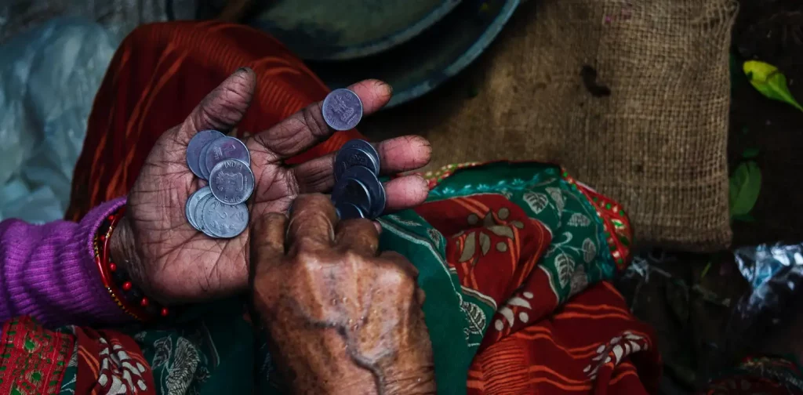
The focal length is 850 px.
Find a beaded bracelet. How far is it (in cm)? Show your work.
Location: (120, 275)
Opposite edges: (98, 228), (143, 320)
Size in the image = √((143 − 98)² + (320 − 228)²) = 102 px
Physical size ≈ 5.7 cm
Depth = focal length × physical size / size in the image = 850 × 5.7 / 102 = 47.5 cm
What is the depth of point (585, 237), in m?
0.533
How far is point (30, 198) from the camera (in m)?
0.633
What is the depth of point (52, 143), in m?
0.655
